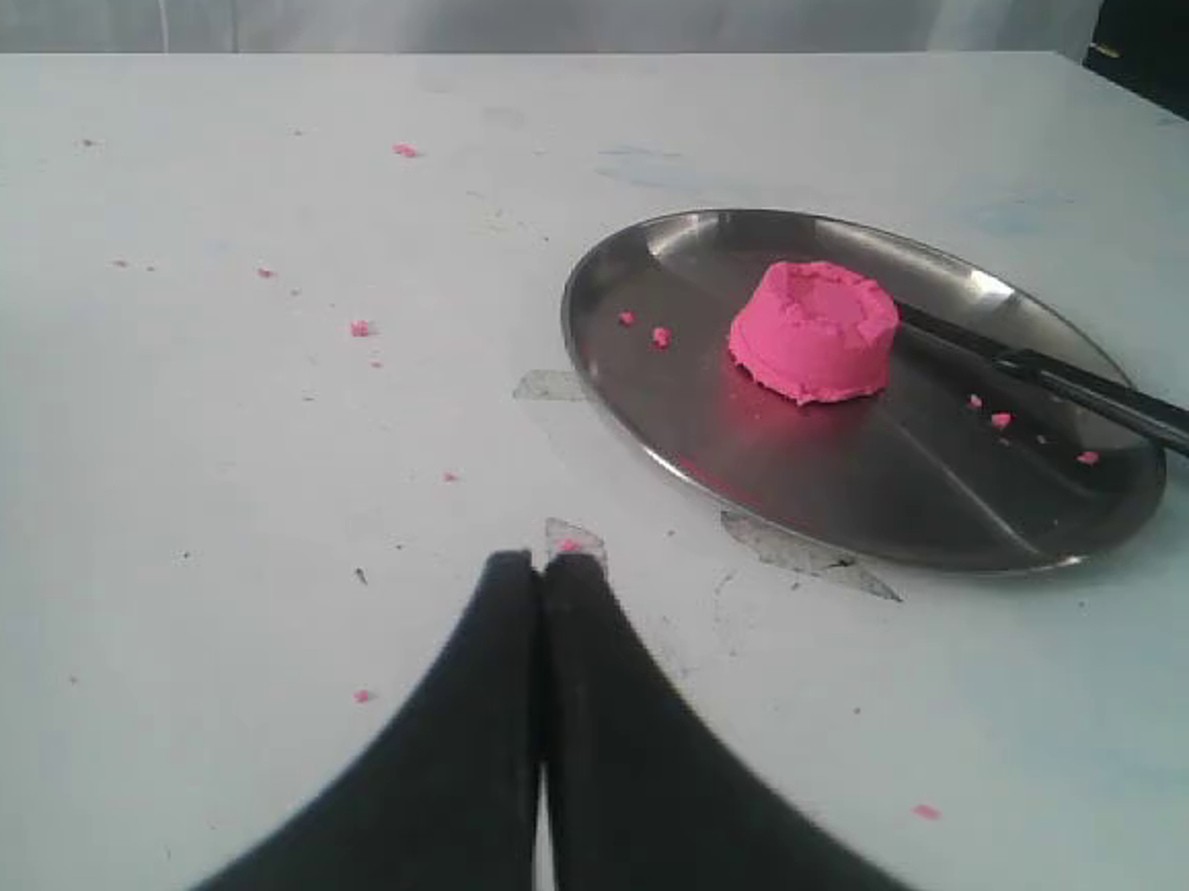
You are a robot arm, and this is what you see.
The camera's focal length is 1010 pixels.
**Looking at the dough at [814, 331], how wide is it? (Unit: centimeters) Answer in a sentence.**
Edge to edge, the dough at [814, 331] spans 6.9 cm.

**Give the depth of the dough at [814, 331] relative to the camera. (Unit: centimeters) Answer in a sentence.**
The camera sees the dough at [814, 331] at a depth of 42.0 cm.

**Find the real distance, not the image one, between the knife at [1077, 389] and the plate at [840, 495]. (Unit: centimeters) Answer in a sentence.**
Between the knife at [1077, 389] and the plate at [840, 495], the distance is 12.5 cm.

